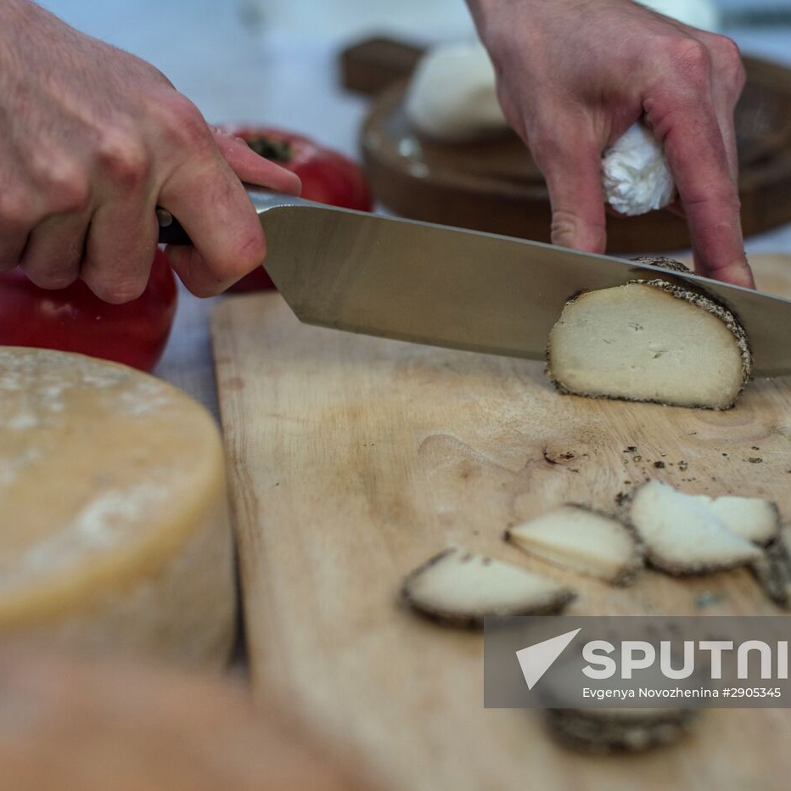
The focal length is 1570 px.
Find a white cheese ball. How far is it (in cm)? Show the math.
Pixel: (455, 95)
Edges: (441, 45), (468, 142)
Size in pixels = sqrt((468 - 441)^2 + (142 - 45)^2) = 101 px
Real size: about 4.4 cm
Distance from the camera = focal length * real size / size in pixels = 1570 * 4.4 / 101 = 68.4 cm
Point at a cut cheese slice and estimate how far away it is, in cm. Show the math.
Pixel: (648, 347)
Edges: (548, 338), (748, 356)
Size in pixels = sqrt((748 - 548)^2 + (356 - 338)^2) = 201 px
Real size: about 6.9 cm
Distance from the camera = focal length * real size / size in pixels = 1570 * 6.9 / 201 = 53.9 cm
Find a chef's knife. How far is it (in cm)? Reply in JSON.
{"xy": [496, 288], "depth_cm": 54.5}
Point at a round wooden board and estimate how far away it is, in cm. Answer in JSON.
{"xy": [518, 196], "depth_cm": 64.6}
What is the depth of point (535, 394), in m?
0.554
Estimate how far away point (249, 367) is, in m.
0.572
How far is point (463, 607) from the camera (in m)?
0.446
